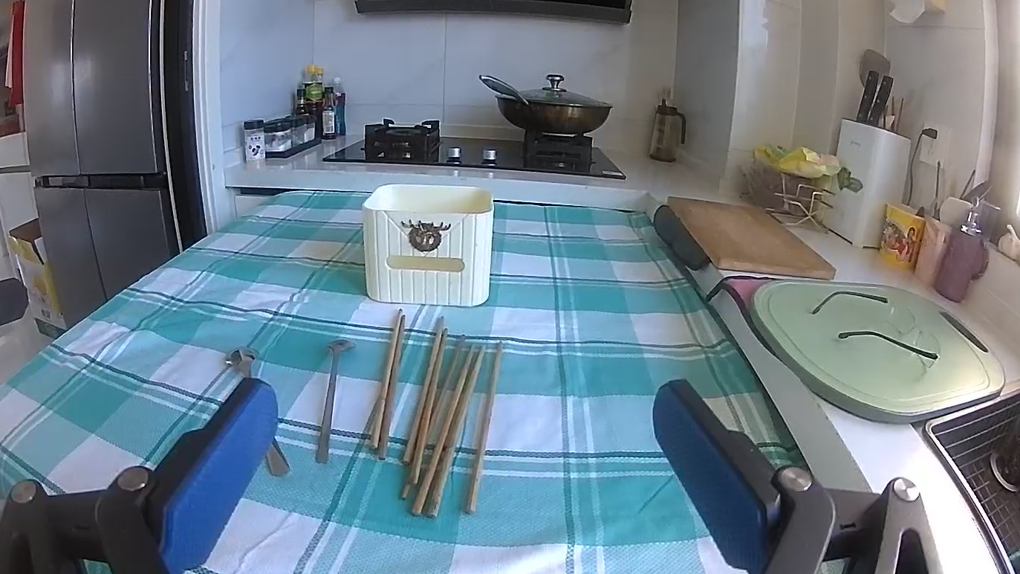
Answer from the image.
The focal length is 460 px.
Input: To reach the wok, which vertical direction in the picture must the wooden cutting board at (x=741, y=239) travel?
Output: Up.
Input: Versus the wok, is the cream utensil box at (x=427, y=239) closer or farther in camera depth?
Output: Closer.
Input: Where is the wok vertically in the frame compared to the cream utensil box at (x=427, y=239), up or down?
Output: Up.
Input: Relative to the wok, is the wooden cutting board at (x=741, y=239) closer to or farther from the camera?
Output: Closer.
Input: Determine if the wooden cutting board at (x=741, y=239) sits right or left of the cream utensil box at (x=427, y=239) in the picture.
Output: Right.
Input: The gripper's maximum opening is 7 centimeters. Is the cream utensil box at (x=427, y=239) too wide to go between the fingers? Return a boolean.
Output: True
